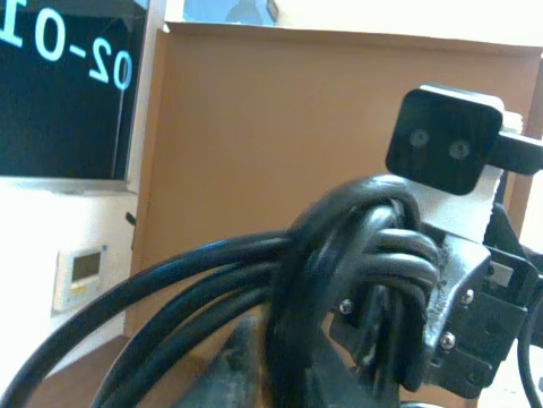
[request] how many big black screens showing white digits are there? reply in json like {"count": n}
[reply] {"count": 1}
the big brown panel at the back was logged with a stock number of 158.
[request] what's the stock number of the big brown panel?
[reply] 158
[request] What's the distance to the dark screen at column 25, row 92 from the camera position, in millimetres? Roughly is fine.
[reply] It's roughly 662 mm from the lens.
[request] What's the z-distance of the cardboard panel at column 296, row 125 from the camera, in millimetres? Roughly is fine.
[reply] 834 mm or so.
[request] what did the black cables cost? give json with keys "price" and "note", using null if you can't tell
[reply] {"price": null, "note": "can't tell the price from the photo"}
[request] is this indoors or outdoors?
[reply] indoors
